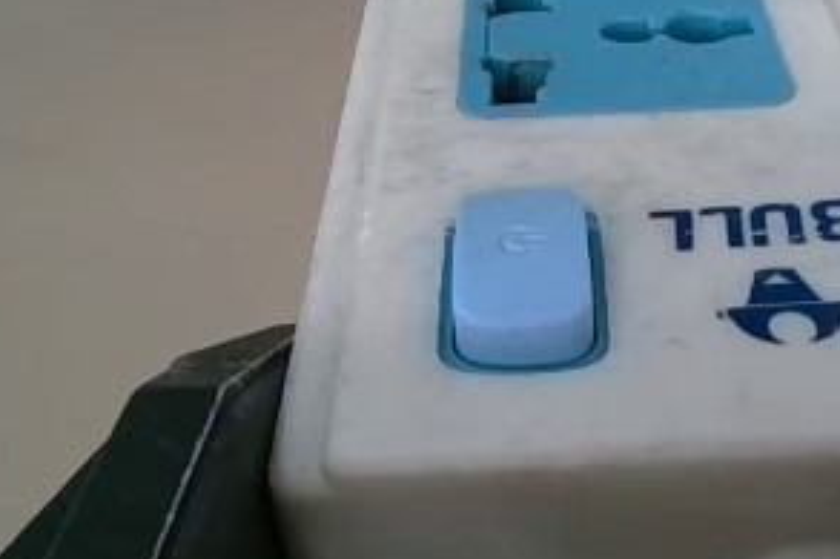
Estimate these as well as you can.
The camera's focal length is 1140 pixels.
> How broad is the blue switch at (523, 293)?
11 mm
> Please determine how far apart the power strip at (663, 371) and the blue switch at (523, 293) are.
12 mm
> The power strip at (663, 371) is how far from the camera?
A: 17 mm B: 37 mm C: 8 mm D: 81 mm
D: 81 mm
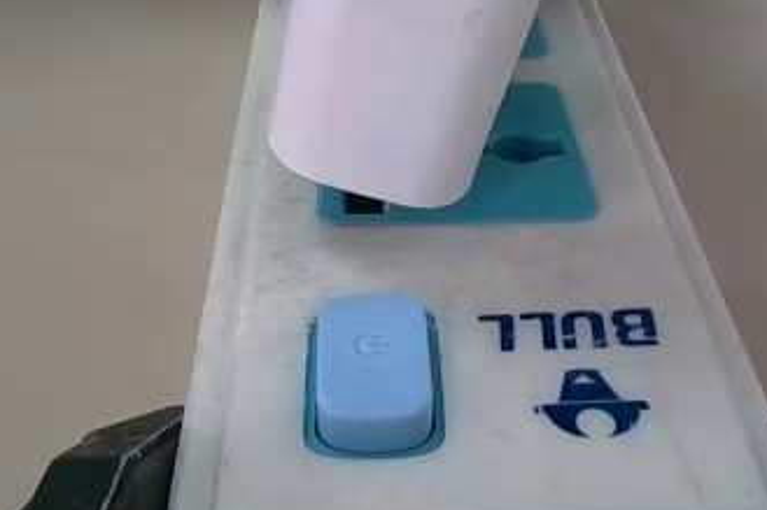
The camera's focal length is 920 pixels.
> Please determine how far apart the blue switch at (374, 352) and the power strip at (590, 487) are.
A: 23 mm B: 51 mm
A: 23 mm
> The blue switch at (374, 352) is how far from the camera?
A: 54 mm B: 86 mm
B: 86 mm
